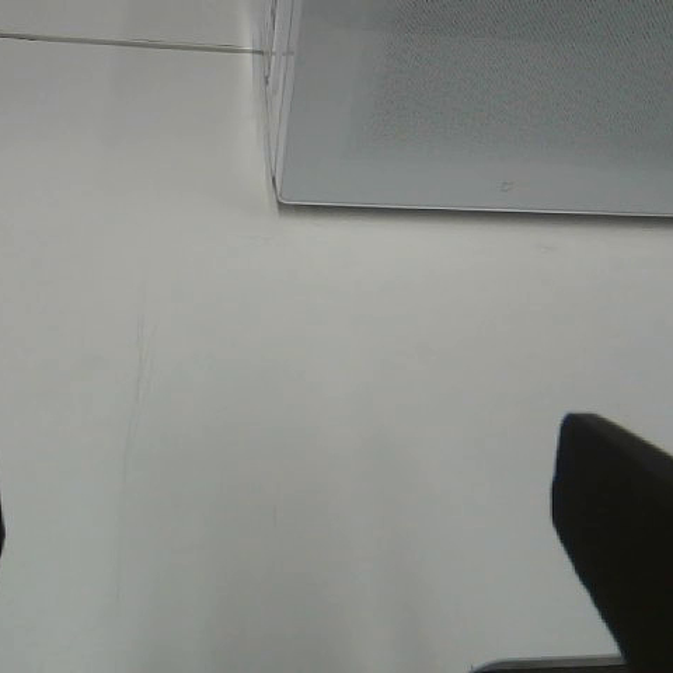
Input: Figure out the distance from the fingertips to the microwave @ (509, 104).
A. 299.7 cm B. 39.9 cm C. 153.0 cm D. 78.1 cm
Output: B
